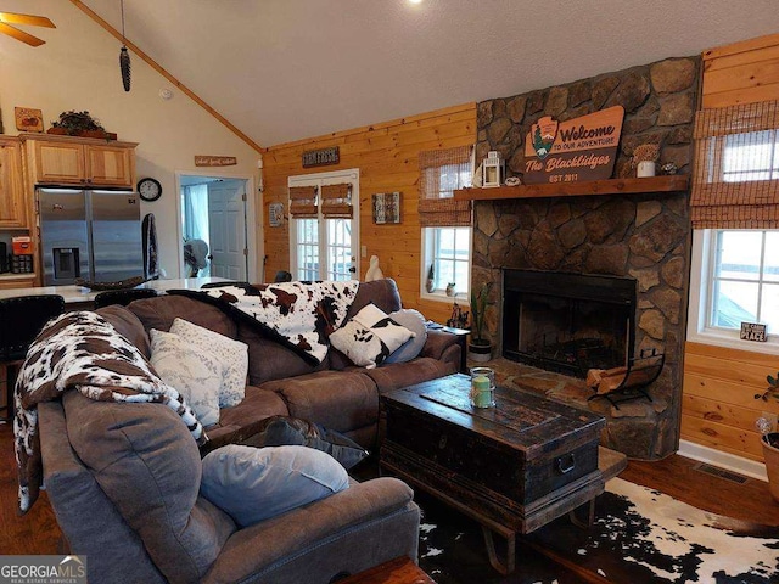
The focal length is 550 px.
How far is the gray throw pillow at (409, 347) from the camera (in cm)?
369.5
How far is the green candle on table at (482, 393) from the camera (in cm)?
250.0
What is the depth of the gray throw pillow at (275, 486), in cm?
143.7
